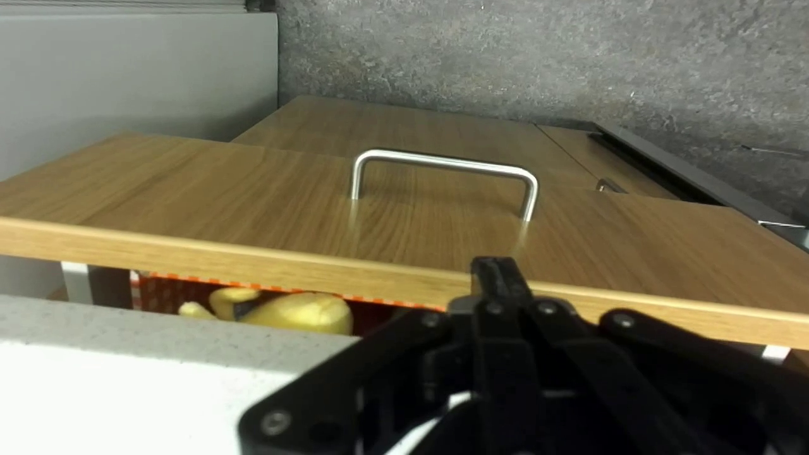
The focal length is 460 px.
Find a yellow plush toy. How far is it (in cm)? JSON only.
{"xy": [313, 311], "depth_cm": 22.4}
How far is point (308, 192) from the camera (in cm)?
26.5
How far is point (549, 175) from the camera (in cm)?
53.1
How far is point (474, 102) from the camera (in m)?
0.953
